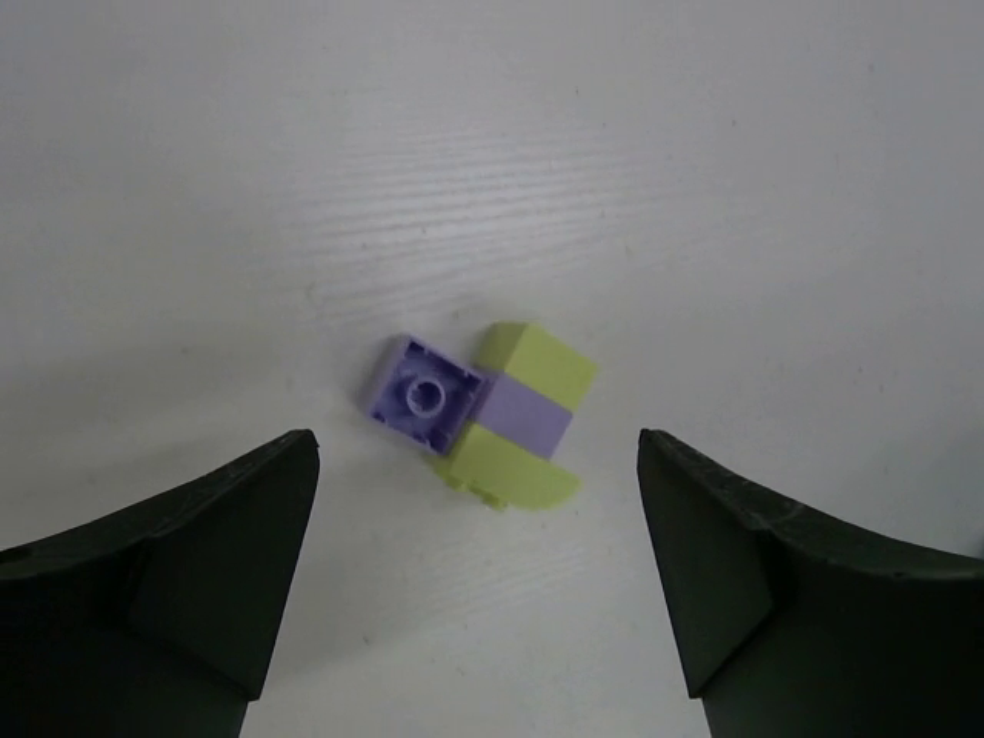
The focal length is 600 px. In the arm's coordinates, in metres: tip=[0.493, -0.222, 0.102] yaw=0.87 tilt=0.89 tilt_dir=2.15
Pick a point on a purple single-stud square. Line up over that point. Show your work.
Purple single-stud square: at (426, 394)
Where the gripper would land: (421, 417)
Offset right in the picture ≈ 0.003 m
Offset up in the picture ≈ 0.008 m
Picture right, in the arm's axes = (cos(yaw), sin(yaw)) = (cos(0.87), sin(0.87)) = (0.645, 0.764)
Picture up, in the arm's axes = (-sin(yaw), cos(yaw)) = (-0.764, 0.645)
Move = offset right × picture right + offset up × picture up = 0.003 × (0.645, 0.764) + 0.008 × (-0.764, 0.645) = (-0.004, 0.007) m
Goal = tip + move = (0.493, -0.222) + (-0.004, 0.007) = (0.489, -0.215) m
Distance to move = √((-0.004)² + 0.007²) = 0.008 m
Lined up to begin with (within 0.02 m)? 0.008 < 0.02, so yes
